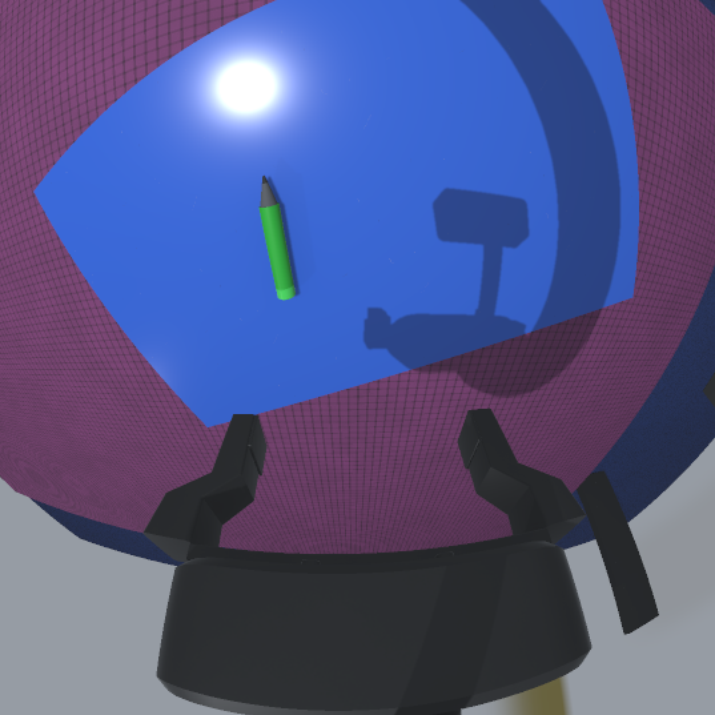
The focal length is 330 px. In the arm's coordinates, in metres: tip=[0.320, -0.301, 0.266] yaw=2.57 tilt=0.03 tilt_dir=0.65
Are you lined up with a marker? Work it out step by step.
Marker: at (276, 242)
Spot straight below the gripper: (353, 255)
Error right in the image ~ -0.062 m
Error up in the image ~ 0.019 m
Image right, in the arm's axes = (cos(yaw), sin(yaw)) = (cos(2.57), sin(2.57)) = (-0.841, 0.541)
Image up, in the arm's axes = (-sin(yaw), cos(yaw)) = (-0.541, -0.841)
Move = error right * image right + error up * image up = -0.062 * (-0.841, 0.541) + 0.019 * (-0.541, -0.841) = (0.042, -0.050) m
Goal = tip + move = (0.320, -0.301) + (0.042, -0.050) = (0.362, -0.351) m
Distance to move = sqrt(0.042**2 + (-0.050)**2) = 0.065 m
Lined up (within 0.02 m)? 0.065 >= 0.02, so no
